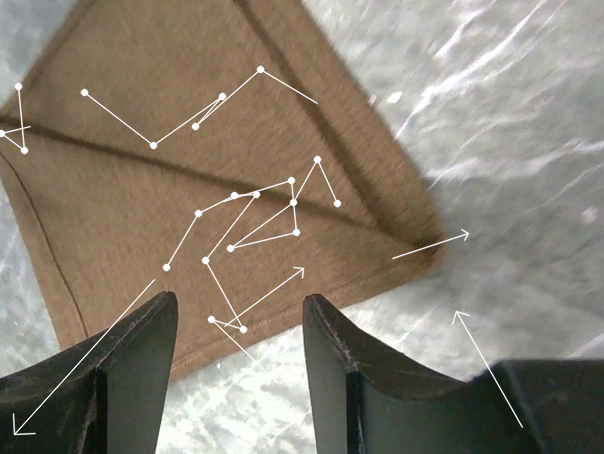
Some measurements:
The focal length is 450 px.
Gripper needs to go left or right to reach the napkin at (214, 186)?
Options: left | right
left
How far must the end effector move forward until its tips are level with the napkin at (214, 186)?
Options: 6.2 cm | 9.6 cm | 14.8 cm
9.6 cm
